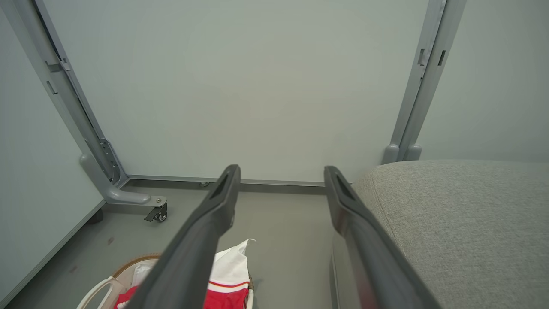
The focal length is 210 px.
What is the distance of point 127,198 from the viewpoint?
2.231ft

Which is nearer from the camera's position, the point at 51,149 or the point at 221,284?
the point at 221,284

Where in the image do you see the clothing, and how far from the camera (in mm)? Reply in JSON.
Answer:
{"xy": [227, 279], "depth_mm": 378}

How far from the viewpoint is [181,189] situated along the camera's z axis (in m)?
0.837

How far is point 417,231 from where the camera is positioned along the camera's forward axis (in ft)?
0.834

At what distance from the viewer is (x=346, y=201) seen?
0.084 m

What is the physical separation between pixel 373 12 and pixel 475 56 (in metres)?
0.274

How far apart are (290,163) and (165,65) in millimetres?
464

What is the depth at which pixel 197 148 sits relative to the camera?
705 millimetres

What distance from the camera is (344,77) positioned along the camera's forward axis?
0.542m

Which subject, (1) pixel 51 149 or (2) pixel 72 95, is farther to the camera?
(2) pixel 72 95

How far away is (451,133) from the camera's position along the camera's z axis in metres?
0.589

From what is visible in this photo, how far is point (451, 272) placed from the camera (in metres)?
0.206

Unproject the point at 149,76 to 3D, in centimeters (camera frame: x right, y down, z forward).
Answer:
(-35.3, -22.0, 58.7)

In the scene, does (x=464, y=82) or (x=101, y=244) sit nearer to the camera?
(x=464, y=82)

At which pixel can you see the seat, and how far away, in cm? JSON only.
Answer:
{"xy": [463, 223], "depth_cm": 24.3}

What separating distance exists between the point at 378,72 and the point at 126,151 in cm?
84.3

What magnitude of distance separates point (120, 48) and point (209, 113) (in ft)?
0.945

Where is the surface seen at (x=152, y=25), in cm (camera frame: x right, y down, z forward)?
(-30.3, -32.3, 51.2)
